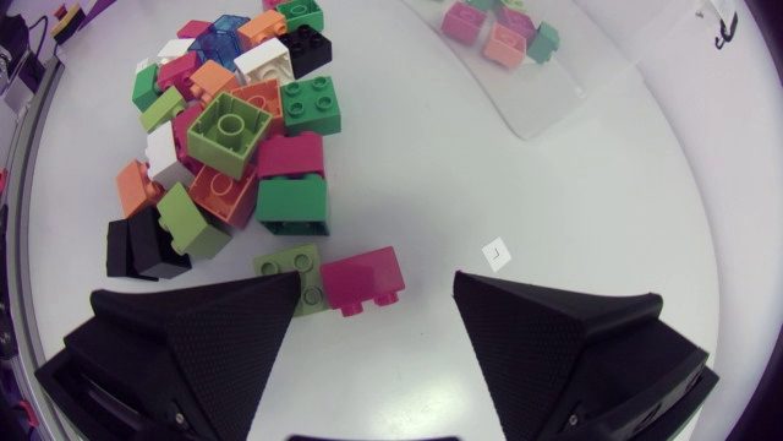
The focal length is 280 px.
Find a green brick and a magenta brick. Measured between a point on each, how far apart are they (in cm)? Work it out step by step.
Green brick: pixel (297, 259), depth ≈ 12.3 cm
Magenta brick: pixel (362, 277), depth ≈ 11.0 cm
Difference in the image plane ≈ 3.1 cm
Depth difference = 12.3 - 11.0 = 1.3 cm
Total distance = sqrt(difference in the image plane^2 + depth difference^2) = sqrt(3.1^2 + 1.3^2) = 3.4 cm
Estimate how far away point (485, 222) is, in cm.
15.8
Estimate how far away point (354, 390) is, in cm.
12.2
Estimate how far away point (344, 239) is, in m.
0.146
